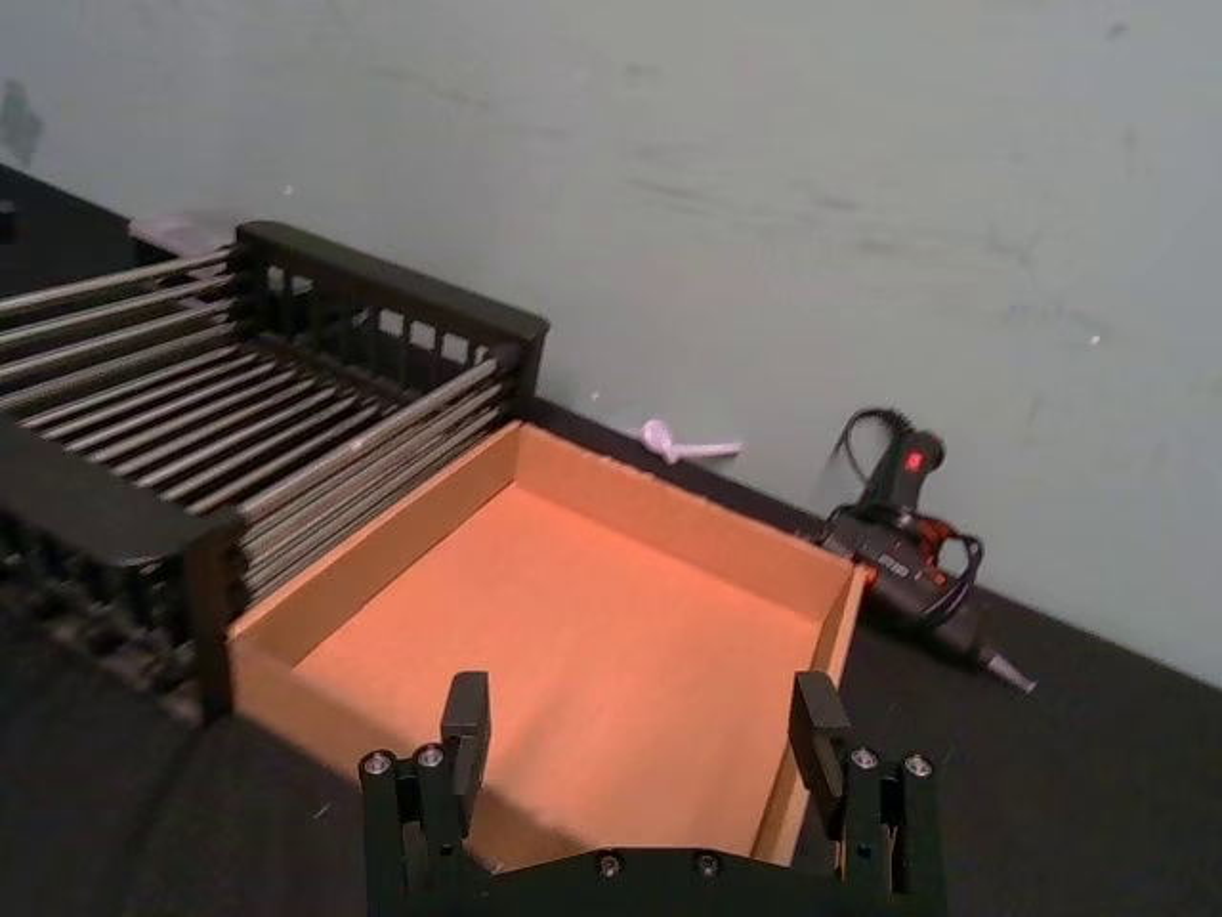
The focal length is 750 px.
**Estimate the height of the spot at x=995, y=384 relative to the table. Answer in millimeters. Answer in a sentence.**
Measured up from the table, the spot at x=995, y=384 is at 114 millimetres.

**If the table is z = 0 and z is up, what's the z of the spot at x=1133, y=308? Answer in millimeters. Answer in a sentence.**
Relative to the table, the height of the spot at x=1133, y=308 is 172 millimetres.

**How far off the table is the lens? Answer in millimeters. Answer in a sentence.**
The camera is 247 millimetres above the table.

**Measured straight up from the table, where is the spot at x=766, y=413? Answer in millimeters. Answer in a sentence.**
The spot at x=766, y=413 is 48 millimetres above the table.

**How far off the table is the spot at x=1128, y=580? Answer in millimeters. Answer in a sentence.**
Measured up from the table, the spot at x=1128, y=580 is at 35 millimetres.

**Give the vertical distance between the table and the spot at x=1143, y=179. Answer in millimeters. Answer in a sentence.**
Measured up from the table, the spot at x=1143, y=179 is at 227 millimetres.

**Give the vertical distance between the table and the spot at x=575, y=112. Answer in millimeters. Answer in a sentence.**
Measured up from the table, the spot at x=575, y=112 is at 187 millimetres.

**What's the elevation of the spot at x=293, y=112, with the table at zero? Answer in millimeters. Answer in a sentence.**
Relative to the table, the height of the spot at x=293, y=112 is 134 millimetres.

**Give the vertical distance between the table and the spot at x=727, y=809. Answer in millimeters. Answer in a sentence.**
Measured up from the table, the spot at x=727, y=809 is at 0 millimetres.

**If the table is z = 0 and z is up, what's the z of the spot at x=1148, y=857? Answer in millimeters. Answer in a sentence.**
The spot at x=1148, y=857 is 0 millimetres above the table.

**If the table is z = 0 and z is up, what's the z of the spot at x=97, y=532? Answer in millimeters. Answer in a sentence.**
Measured up from the table, the spot at x=97, y=532 is at 88 millimetres.

